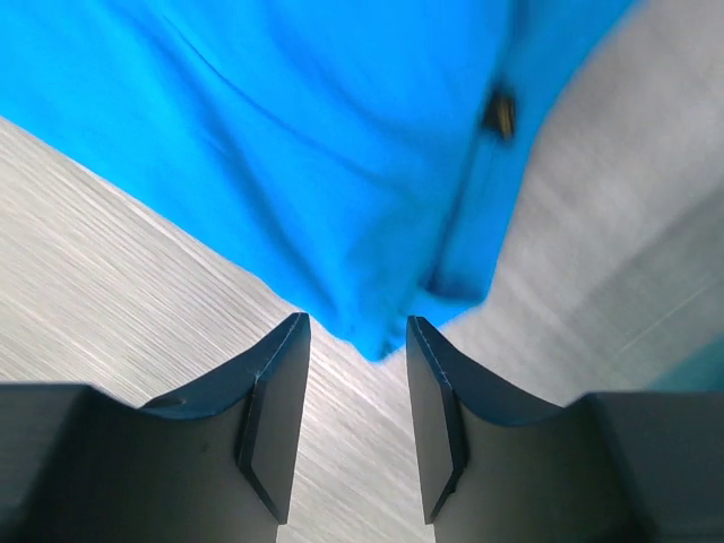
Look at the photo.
(1) How far does the TCP still need to travel forward to reach the level of the cloth at pixel (373, 329), in centimeters? Digits only.
Solution: 2.5
(2) If I wanted my jaws lined up with the cloth at pixel (373, 329), how far would I slide sideways, in centimeters? Digits only. Positive means right.
Solution: 0.7
